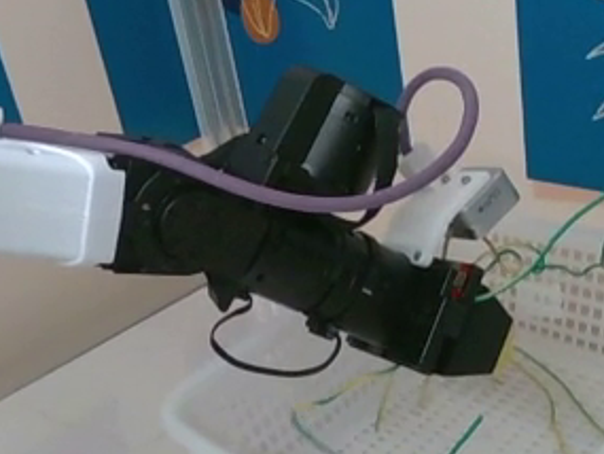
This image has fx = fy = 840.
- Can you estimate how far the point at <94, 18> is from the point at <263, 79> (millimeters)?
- 193 mm
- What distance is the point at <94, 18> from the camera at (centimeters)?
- 86 cm from the camera.
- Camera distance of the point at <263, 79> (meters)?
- 0.92 m from the camera.
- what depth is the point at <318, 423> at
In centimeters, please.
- 63 cm or so.
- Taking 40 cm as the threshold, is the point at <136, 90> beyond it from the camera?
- Yes
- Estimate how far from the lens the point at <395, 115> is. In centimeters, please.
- Around 45 cm.
